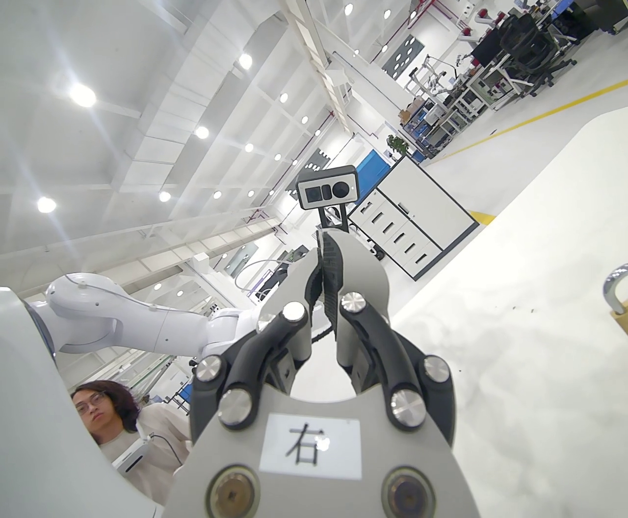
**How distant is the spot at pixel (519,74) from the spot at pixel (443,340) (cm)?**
542.7 centimeters

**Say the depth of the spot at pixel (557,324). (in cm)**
21.0 centimeters

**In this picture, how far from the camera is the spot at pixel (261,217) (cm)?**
698.0 centimeters

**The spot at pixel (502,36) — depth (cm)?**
352.9 centimeters

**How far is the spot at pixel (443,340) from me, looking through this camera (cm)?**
33.2 centimeters

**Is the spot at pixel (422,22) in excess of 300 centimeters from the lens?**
yes

